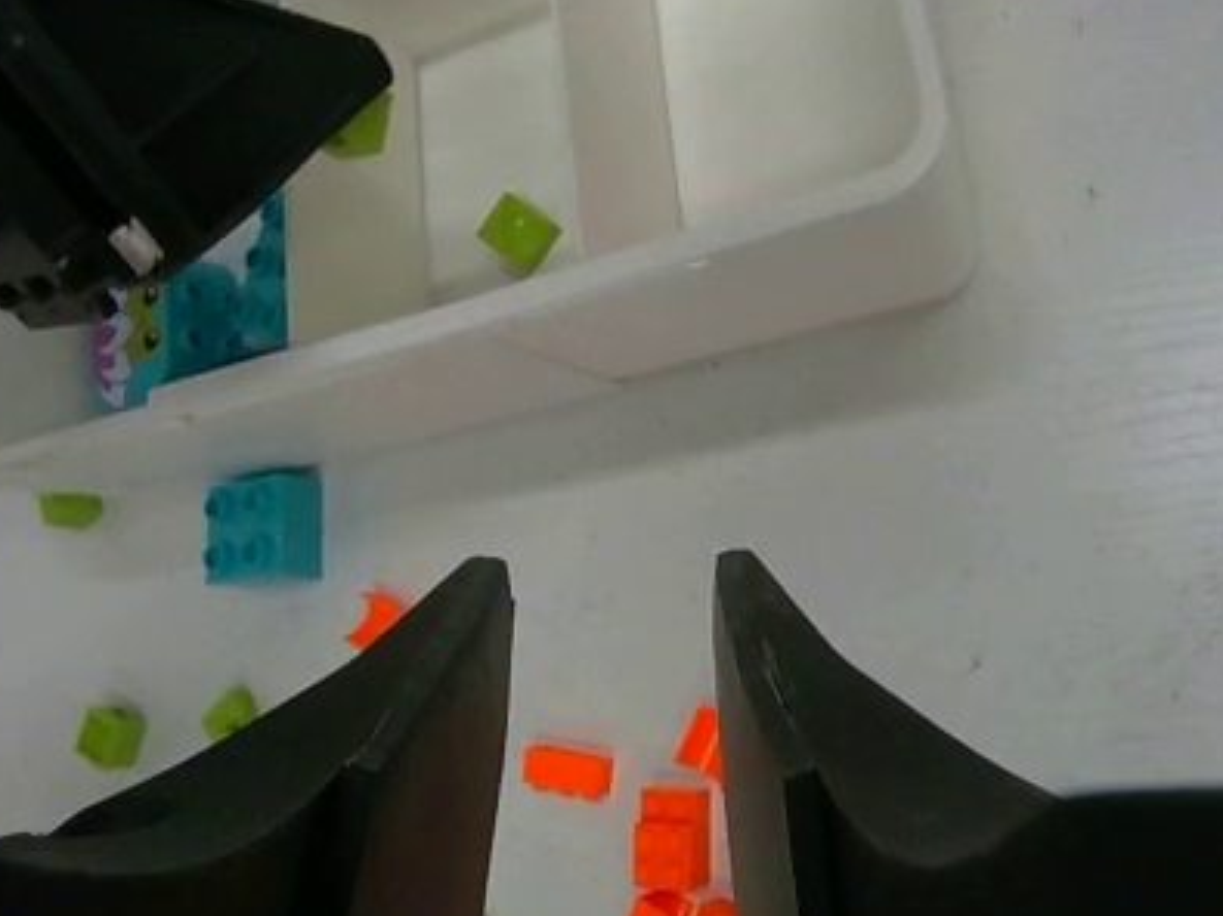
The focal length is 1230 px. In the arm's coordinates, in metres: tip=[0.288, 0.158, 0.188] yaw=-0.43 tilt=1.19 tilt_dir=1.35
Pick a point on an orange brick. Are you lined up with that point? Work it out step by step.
Orange brick: at (555, 769)
Going straight down, the gripper lands at: (964, 657)
Gap right in the image ≈ -0.110 m
Gap up in the image ≈ -0.025 m
Image right, in the arm's axes = (cos(yaw), sin(yaw)) = (cos(-0.43), sin(-0.43)) = (0.909, -0.417)
Image up, in the arm's axes = (-sin(yaw), cos(yaw)) = (0.417, 0.909)
Move = gap right × image right + gap up × image up = -0.110 × (0.909, -0.417) + (-0.025) × (0.417, 0.909) = (-0.110, 0.023) m
New position = tip + move = (0.288, 0.158) + (-0.110, 0.023) = (0.178, 0.181) m
Length of the move = √((-0.110)² + 0.023²) = 0.112 m
Lined up (within 0.02 m)? 0.112 ≥ 0.02, so no
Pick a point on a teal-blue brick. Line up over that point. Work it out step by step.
Teal-blue brick: at (264, 518)
Going straight down, the gripper lands at: (964, 657)
Gap right in the image ≈ -0.205 m
Gap up in the image ≈ 0.050 m
Image right, in the arm's axes = (cos(yaw), sin(yaw)) = (cos(-0.43), sin(-0.43)) = (0.909, -0.417)
Image up, in the arm's axes = (-sin(yaw), cos(yaw)) = (0.417, 0.909)
Move = gap right × image right + gap up × image up = -0.205 × (0.909, -0.417) + 0.050 × (0.417, 0.909) = (-0.165, 0.131) m
New position = tip + move = (0.288, 0.158) + (-0.165, 0.131) = (0.123, 0.289) m
Length of the move = √((-0.165)² + 0.131²) = 0.211 m
Lined up before the move (within 0.02 m)? 0.211 ≥ 0.02, so no
